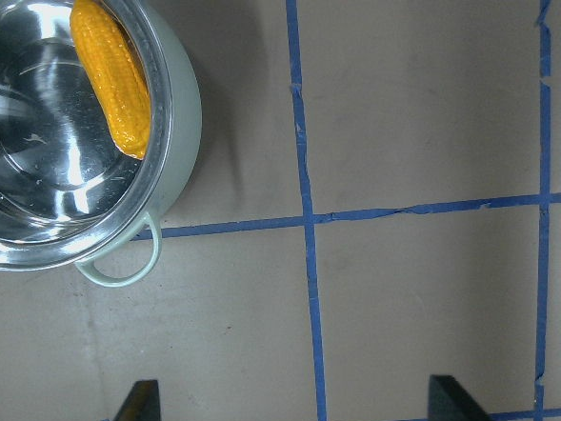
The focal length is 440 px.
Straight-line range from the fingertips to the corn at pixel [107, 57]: 0.29 metres.
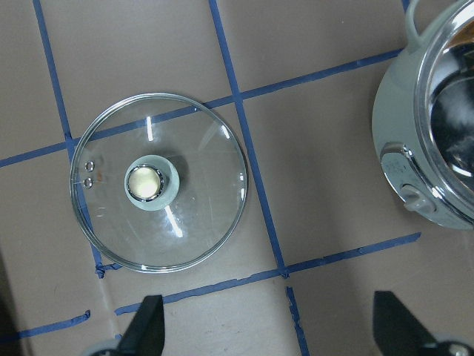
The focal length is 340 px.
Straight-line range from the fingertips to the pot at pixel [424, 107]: 0.26 metres.
